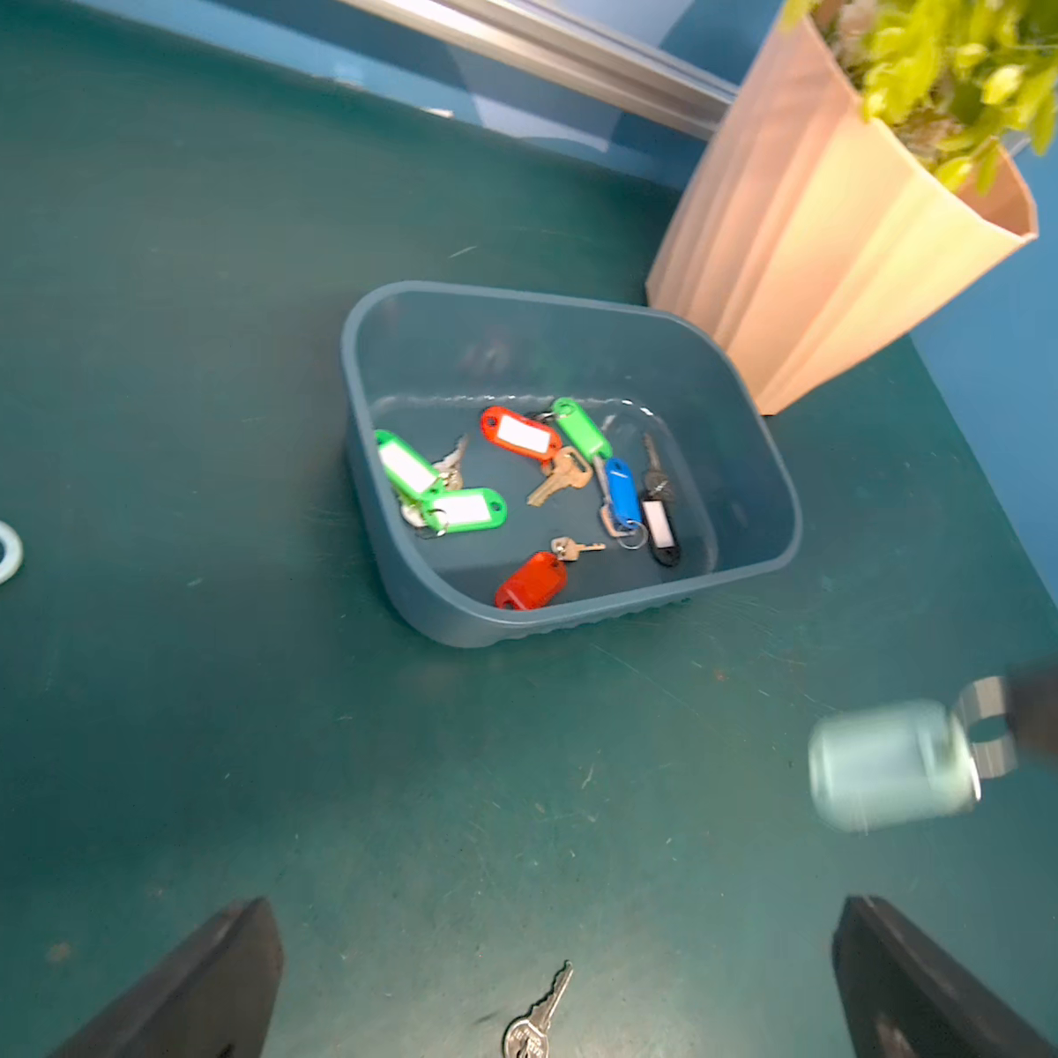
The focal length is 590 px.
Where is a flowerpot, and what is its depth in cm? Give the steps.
Location: (817, 248)
Edge pixels: (701, 160), (929, 314)
Size in the image = √((929 - 701)² + (314 - 160)²) = 275 px
Physical size ≈ 17.1 cm
Distance from the camera = focal length · physical size / size in the image = 590 · 17.1 / 275 = 36.7 cm
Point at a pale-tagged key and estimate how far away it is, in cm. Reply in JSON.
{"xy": [570, 472], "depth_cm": 34.8}
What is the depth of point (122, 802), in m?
0.206
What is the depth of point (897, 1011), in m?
0.073
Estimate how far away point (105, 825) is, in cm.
20.1
